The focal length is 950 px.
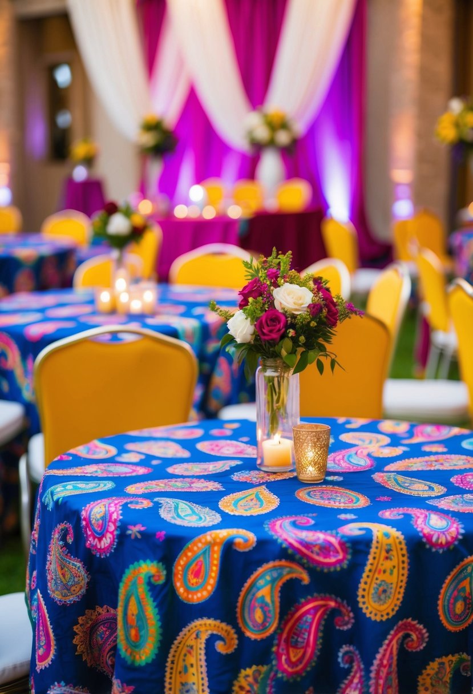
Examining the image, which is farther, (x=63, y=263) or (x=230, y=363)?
(x=63, y=263)

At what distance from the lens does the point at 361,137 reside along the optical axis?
960cm

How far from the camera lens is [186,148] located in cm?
1095

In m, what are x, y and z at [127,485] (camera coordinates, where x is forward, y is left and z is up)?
(1.79, 0.20, -0.26)

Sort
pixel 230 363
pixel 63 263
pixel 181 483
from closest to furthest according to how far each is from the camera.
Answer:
pixel 181 483
pixel 230 363
pixel 63 263

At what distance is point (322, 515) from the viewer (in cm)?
161

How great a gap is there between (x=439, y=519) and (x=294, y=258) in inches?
254

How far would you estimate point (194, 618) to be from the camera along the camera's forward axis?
1.54 meters

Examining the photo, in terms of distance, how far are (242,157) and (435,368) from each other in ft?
18.3

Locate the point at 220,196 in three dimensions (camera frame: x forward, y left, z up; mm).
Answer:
(9078, 152, 1435)

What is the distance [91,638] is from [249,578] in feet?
1.17

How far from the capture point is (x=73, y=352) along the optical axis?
259 centimetres

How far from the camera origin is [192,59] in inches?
360

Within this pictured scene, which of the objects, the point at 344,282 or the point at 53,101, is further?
the point at 53,101

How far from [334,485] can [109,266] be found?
315cm

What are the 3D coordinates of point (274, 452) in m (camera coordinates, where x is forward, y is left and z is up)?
(1.89, -0.07, -0.21)

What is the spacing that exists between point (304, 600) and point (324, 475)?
361mm

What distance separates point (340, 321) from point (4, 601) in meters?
0.90

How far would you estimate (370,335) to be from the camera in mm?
2914

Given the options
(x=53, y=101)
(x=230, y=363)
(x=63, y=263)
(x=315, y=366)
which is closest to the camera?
(x=315, y=366)

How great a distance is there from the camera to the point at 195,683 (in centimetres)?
154

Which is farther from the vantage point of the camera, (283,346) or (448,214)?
(448,214)

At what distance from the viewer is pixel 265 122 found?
8406 millimetres
